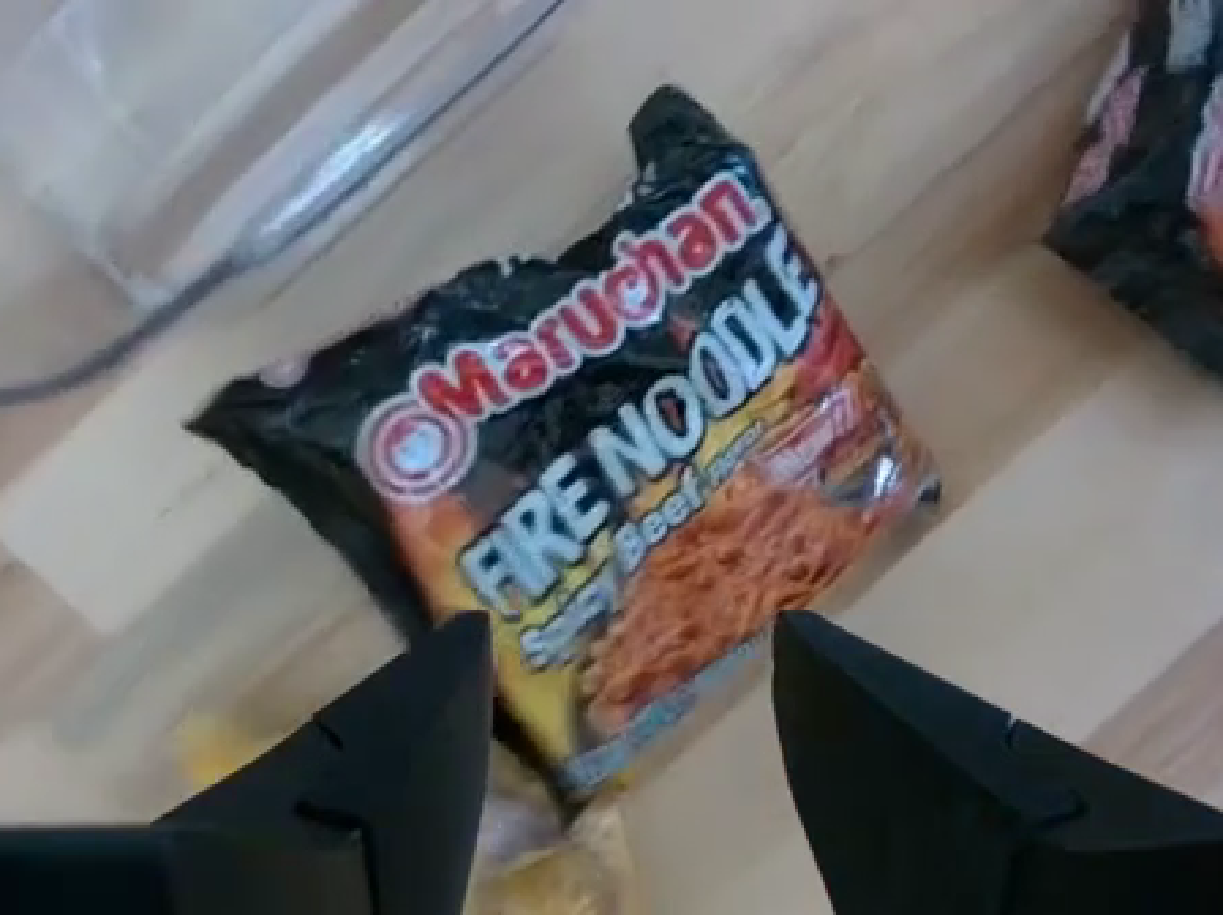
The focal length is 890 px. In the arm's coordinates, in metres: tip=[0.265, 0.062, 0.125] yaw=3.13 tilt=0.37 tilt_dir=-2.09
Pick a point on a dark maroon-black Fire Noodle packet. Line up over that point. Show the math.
Dark maroon-black Fire Noodle packet: pixel (625, 505)
Going straight down, the gripper lands at: (530, 580)
Offset right in the image ≈ 0.020 m
Offset up in the image ≈ 0.015 m
Image right, in the arm's axes = (cos(yaw), sin(yaw)) = (cos(3.13), sin(3.13)) = (-1.000, 0.012)
Image up, in the arm's axes = (-sin(yaw), cos(yaw)) = (-0.012, -1.000)
Move = offset right × image right + offset up × image up = 0.020 × (-1.000, 0.012) + 0.015 × (-0.012, -1.000) = (-0.020, -0.015) m
New position = tip + move = (0.265, 0.062) + (-0.020, -0.015) = (0.245, 0.047) m
Length of the move = √((-0.020)² + (-0.015)²) = 0.025 m
Lined up before the move (within 0.02 m)? 0.025 ≥ 0.02, so no
